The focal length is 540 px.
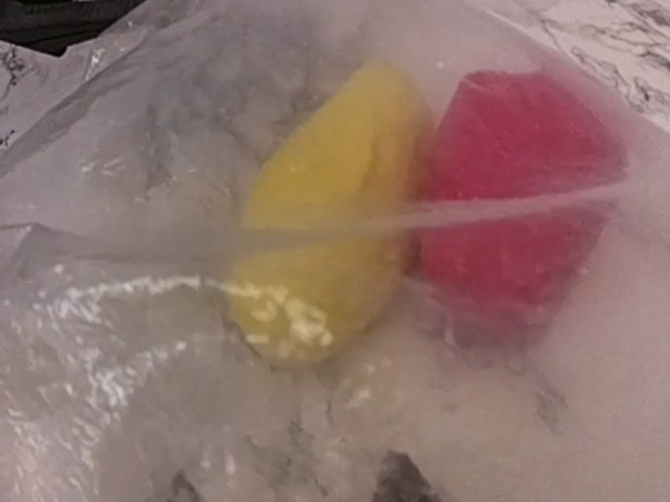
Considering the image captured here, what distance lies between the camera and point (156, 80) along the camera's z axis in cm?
27.4

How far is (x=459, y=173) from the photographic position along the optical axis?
18.7 centimetres

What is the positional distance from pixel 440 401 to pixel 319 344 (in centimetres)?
4.7

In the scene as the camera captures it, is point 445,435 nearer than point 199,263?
Yes

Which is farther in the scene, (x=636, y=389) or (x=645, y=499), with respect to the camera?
(x=636, y=389)

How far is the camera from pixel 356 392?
0.595 ft

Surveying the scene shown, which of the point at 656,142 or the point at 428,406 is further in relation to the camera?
the point at 656,142

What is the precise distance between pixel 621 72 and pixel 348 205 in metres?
0.200

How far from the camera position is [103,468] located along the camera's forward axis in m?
0.174

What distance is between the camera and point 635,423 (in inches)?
6.64

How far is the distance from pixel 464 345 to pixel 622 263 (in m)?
0.081

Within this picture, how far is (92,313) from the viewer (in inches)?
7.86

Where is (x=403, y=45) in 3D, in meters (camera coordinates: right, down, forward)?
(0.041, -0.117, 0.293)

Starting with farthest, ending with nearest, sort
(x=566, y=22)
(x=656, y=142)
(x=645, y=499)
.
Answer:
(x=566, y=22) > (x=656, y=142) > (x=645, y=499)

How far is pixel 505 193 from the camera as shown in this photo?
18.4cm

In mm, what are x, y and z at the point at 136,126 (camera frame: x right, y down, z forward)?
(-102, -64, 259)

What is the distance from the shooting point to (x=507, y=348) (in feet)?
0.606

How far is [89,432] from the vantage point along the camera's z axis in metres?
0.180

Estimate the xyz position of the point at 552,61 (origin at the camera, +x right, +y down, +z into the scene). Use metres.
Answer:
(0.124, -0.103, 0.271)

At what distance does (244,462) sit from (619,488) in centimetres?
13.1

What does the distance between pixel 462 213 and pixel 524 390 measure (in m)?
0.067

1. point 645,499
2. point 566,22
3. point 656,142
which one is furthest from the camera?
point 566,22
